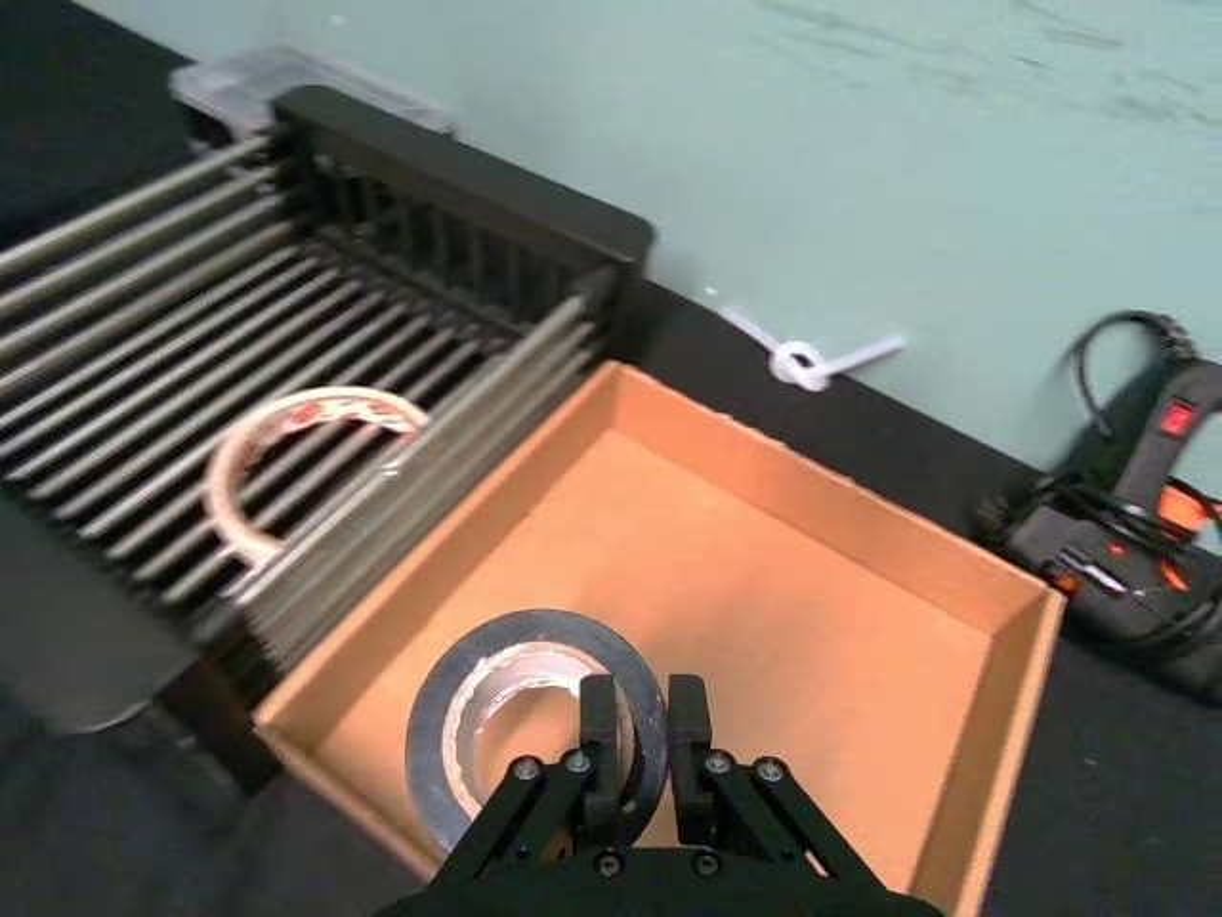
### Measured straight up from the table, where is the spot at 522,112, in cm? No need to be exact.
~7 centimetres

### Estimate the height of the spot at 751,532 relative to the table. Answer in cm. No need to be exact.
~0 centimetres

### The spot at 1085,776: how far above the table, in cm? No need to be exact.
~0 centimetres

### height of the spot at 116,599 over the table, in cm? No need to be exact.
~9 centimetres

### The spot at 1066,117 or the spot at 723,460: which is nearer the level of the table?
The spot at 723,460

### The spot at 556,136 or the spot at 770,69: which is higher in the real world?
The spot at 770,69

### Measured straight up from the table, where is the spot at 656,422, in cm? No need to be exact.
~2 centimetres

